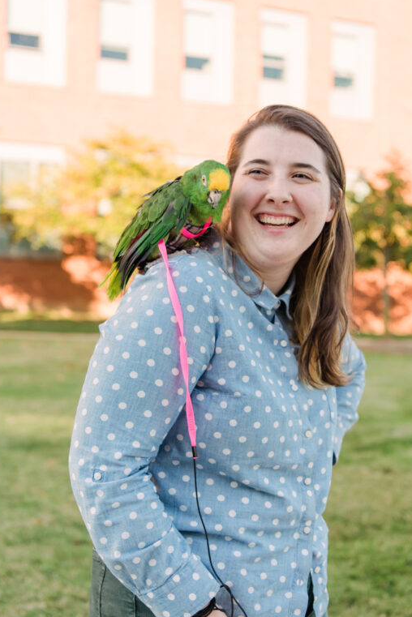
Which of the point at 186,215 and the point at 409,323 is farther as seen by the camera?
the point at 409,323

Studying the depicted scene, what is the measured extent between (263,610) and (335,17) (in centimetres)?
2219

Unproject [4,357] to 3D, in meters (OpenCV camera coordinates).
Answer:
(-3.20, 0.77, 11.77)

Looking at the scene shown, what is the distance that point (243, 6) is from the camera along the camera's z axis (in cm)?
2056

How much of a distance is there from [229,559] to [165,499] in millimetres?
166

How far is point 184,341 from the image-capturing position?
1.34m

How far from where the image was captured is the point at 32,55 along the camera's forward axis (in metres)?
19.0

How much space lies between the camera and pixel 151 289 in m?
1.39

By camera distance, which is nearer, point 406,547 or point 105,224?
point 406,547

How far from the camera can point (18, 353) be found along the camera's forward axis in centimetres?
1227

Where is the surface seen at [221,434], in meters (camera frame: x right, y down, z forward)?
(0.03, 0.24, 1.39)

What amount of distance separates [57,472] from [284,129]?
4703mm

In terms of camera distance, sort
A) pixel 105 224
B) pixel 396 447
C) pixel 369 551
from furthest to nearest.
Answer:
pixel 105 224 > pixel 396 447 > pixel 369 551

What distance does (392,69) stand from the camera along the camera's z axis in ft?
71.6

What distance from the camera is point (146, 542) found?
4.21ft

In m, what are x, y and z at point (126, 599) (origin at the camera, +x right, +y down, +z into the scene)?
(-0.15, 0.56, 1.41)

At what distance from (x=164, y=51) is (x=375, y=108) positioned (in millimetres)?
6542

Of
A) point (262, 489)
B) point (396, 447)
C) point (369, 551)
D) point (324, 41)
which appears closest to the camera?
point (262, 489)

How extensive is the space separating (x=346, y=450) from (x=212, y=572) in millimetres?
5531

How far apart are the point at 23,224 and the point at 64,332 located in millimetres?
3378

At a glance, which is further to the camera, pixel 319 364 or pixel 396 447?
pixel 396 447

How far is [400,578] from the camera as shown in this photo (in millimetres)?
3949

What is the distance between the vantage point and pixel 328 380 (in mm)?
1657
